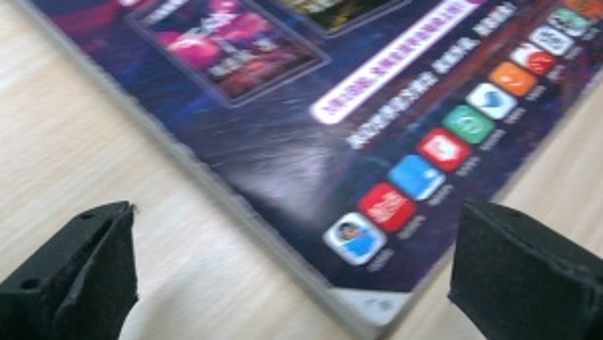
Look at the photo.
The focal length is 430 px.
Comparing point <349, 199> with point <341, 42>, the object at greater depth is point <341, 42>.
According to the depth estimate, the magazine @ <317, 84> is 14.6 centimeters from the camera.
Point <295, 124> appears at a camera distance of 13.6 centimeters.
